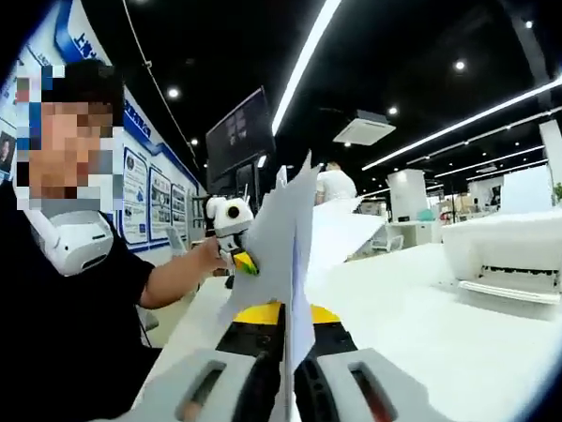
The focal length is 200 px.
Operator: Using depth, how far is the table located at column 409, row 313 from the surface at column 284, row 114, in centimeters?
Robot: ~315.6 centimeters
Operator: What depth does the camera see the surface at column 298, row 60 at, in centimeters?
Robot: ~163.1 centimeters
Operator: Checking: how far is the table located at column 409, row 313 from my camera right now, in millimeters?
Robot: ~269 millimeters
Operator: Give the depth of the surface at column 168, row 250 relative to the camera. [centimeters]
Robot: ~294.8 centimeters
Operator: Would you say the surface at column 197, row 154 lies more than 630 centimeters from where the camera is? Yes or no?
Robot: no
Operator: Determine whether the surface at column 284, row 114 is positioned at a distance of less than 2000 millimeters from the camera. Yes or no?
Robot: no
